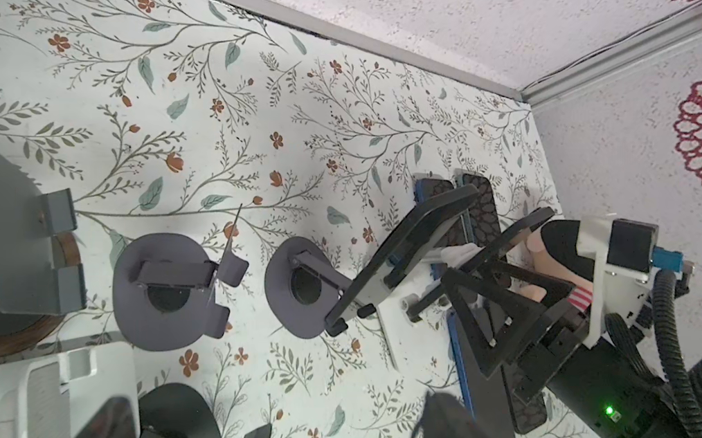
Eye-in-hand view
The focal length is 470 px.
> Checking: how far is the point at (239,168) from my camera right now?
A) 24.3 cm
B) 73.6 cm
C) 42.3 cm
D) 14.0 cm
C)
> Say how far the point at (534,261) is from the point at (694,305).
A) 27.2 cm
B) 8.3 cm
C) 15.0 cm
A)
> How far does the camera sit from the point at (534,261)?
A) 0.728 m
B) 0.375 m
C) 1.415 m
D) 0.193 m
A)
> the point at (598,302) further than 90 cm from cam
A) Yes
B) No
B)
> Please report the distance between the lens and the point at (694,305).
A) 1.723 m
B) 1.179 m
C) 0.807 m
C)
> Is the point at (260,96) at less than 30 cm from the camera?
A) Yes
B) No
B)
